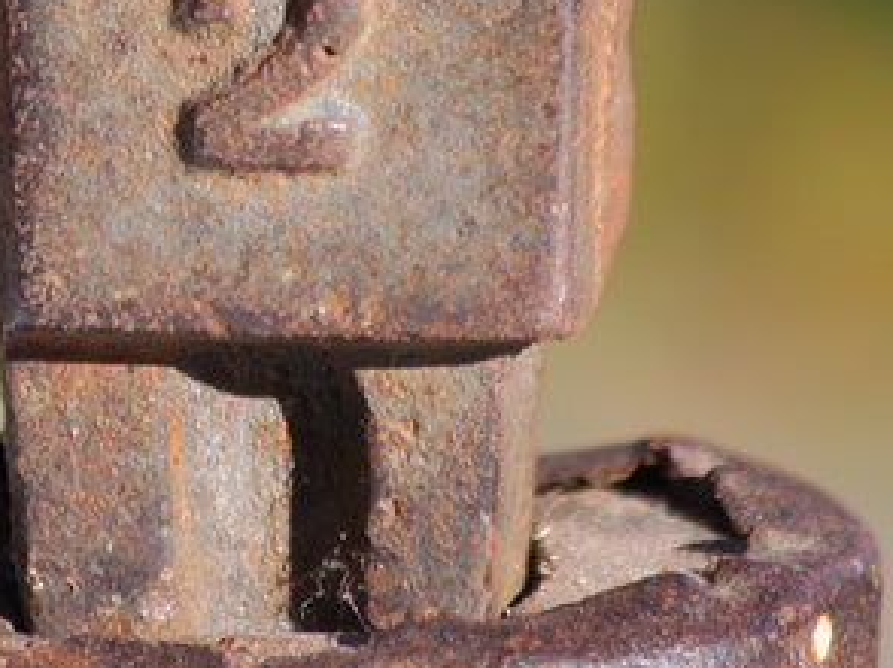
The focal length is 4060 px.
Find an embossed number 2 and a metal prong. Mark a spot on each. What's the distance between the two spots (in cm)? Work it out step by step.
Embossed number 2: at (287, 59), depth ≈ 15.1 cm
Metal prong: at (268, 490), depth ≈ 16.3 cm
Difference across the image ≈ 1.7 cm
Depth difference = 16.3 - 15.1 = 1.2 cm
Distance = sqrt(difference across the image^2 + depth difference^2) = sqrt(1.7^2 + 1.2^2) = 2.1 cm
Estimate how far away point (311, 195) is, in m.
0.152
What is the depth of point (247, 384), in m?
0.161
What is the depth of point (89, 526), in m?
0.159
